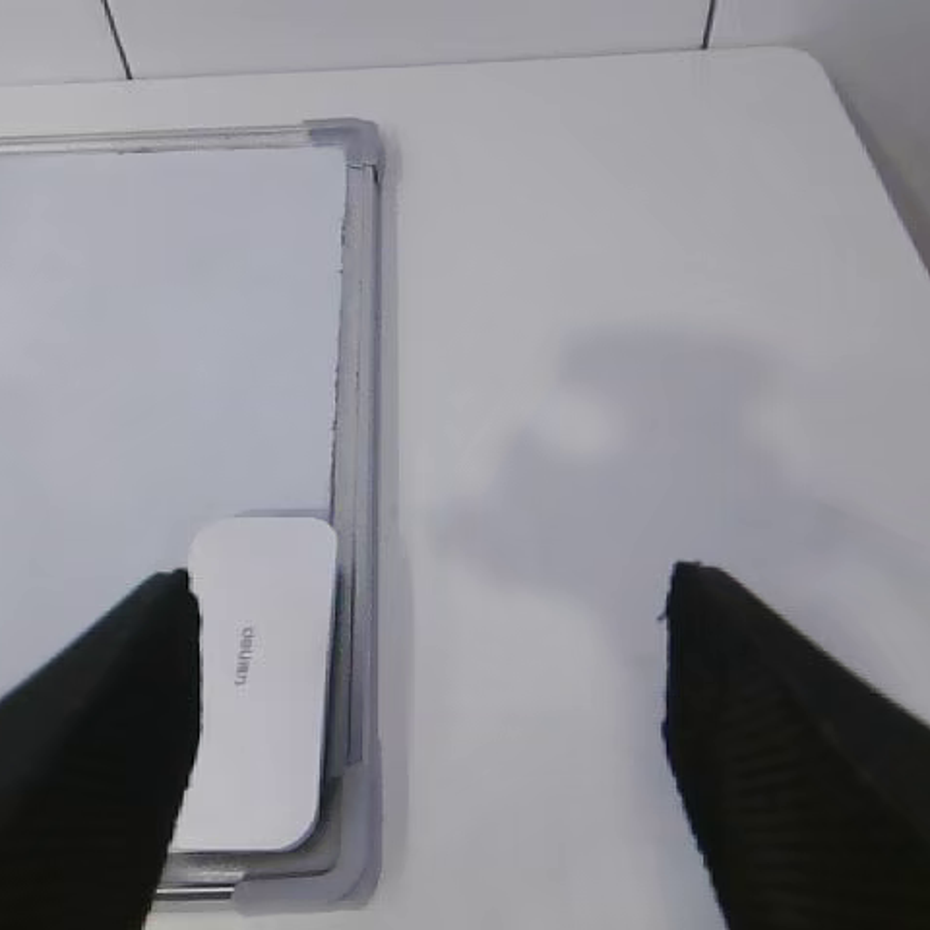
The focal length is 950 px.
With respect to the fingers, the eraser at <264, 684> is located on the left.
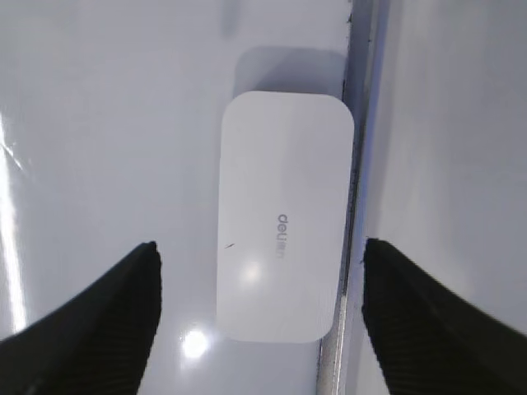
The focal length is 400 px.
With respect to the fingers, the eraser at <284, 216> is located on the right.
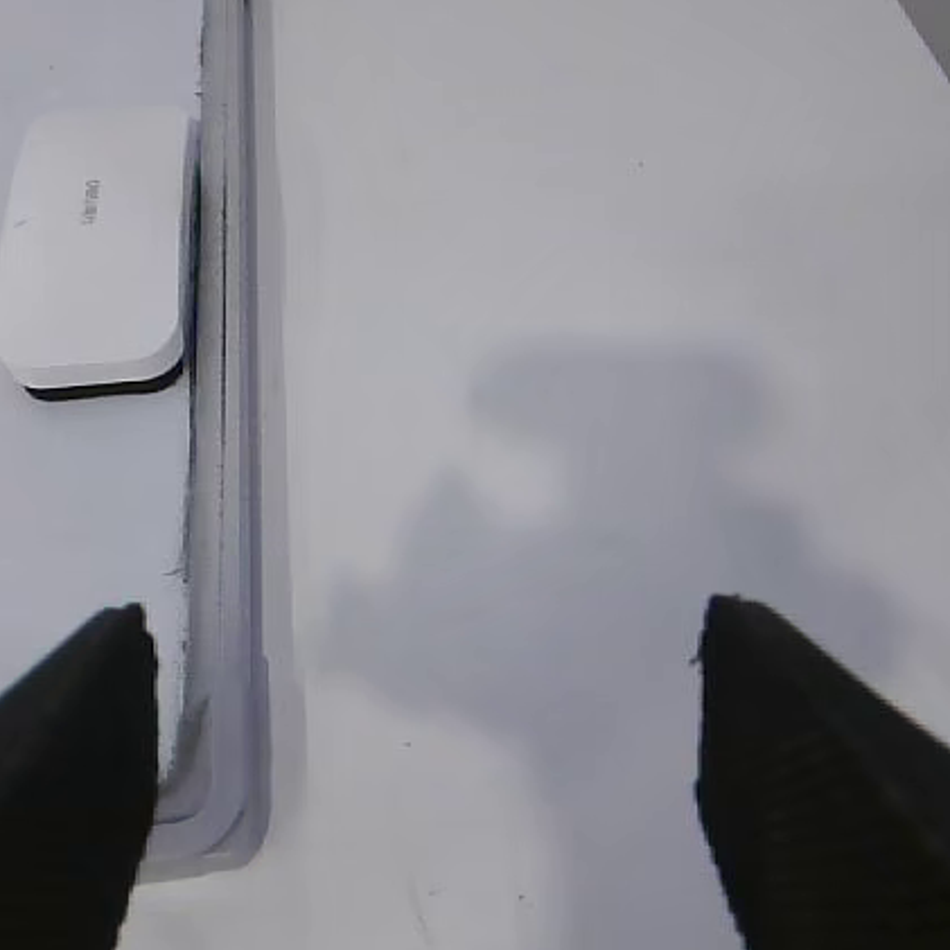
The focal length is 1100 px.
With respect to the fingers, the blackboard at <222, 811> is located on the left.
